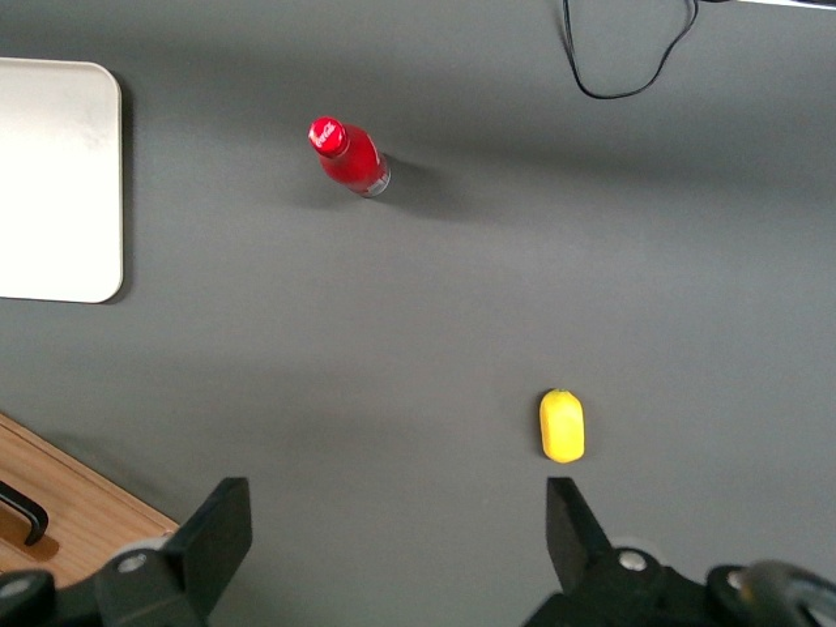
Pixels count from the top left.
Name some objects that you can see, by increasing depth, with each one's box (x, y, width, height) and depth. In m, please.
red bottle: [308, 118, 83, 79]; 0.408 m
yellow plastic object: [539, 389, 46, 75]; 0.552 m

